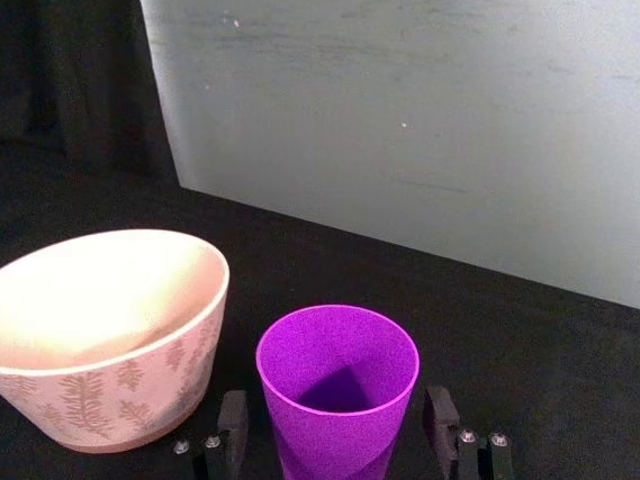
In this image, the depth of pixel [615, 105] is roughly 0.542 metres.
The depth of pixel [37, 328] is 0.251 metres.
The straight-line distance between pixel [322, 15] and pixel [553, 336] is 0.576 metres.
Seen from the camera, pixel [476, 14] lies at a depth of 0.576 metres.
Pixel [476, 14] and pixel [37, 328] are 0.600 metres apart.
